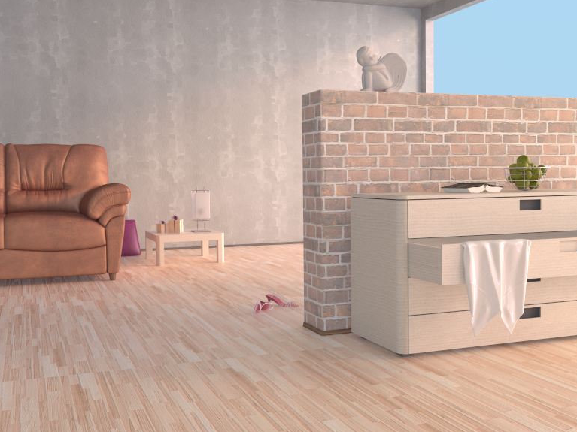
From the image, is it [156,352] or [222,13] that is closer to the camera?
[156,352]

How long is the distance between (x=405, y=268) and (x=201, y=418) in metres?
0.99

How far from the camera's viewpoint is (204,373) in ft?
7.67

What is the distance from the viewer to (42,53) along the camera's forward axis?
5794 millimetres

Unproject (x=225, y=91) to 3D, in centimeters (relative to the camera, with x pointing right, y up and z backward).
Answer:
(-62, 122, -645)

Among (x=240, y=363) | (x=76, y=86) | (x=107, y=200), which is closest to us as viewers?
(x=240, y=363)

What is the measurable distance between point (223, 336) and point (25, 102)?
152 inches

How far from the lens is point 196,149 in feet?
20.9

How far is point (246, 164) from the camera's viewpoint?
656cm

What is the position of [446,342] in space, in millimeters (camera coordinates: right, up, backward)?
(600, -484, -2593)

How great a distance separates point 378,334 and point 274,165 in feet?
13.6

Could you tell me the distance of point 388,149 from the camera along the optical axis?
2978mm

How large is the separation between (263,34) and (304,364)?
15.5 feet

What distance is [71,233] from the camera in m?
4.28

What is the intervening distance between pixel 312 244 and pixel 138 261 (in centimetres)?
286

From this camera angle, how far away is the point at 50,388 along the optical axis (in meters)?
2.17

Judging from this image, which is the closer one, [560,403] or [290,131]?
[560,403]

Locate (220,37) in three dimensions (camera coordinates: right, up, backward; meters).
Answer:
(-0.66, 1.73, -6.40)

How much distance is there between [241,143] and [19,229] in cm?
280

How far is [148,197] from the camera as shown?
6.22m

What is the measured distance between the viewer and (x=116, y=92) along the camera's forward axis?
606 centimetres

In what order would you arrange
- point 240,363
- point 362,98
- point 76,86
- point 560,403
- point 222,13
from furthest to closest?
1. point 222,13
2. point 76,86
3. point 362,98
4. point 240,363
5. point 560,403
